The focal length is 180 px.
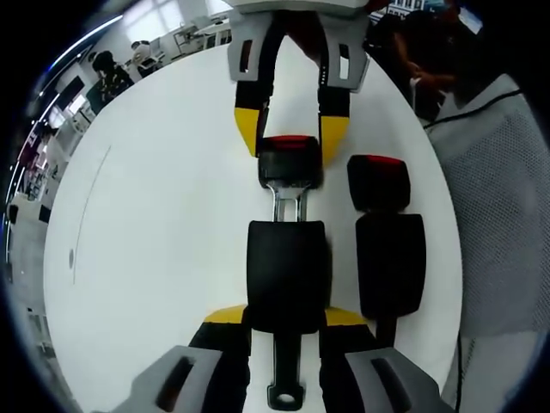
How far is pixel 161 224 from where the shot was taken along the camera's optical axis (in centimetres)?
15.7

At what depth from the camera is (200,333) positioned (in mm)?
67

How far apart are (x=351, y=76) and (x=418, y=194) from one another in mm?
129

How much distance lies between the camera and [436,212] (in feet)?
0.453

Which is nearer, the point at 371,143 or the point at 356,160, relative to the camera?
the point at 356,160

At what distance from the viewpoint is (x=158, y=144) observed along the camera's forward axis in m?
0.197

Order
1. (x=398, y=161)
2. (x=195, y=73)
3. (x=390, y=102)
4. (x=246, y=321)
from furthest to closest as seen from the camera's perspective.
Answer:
(x=195, y=73), (x=390, y=102), (x=398, y=161), (x=246, y=321)

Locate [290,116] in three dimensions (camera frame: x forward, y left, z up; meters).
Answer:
(0.186, -0.009, 0.118)

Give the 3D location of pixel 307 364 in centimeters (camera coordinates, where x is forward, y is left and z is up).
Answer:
(11.0, -1.9, -11.5)

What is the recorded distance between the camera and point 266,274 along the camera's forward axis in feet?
0.346

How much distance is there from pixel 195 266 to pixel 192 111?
220 mm

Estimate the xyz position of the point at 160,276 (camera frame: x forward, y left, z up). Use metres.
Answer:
(0.140, 0.118, -0.055)

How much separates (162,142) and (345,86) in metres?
0.232

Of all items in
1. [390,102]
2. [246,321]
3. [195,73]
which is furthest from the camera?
[195,73]

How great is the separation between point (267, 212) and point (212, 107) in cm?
18.4

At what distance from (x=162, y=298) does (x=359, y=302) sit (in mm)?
174

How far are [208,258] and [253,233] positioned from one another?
57 mm

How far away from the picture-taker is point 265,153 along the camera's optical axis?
14.3 centimetres

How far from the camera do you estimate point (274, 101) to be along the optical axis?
0.653ft

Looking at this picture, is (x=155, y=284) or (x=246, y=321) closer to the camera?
(x=246, y=321)

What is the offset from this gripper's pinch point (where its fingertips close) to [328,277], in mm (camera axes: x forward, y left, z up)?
(16, -32, 14)

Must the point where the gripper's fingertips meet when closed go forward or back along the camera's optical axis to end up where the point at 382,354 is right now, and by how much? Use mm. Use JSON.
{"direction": "back", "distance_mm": 67}

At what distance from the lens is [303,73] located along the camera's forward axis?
222 millimetres

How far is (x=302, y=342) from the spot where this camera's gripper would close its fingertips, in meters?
0.038

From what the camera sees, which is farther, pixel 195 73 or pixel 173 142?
pixel 195 73

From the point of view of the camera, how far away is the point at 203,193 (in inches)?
6.41

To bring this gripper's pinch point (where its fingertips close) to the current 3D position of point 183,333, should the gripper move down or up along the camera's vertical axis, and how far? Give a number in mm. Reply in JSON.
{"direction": "down", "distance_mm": 44}
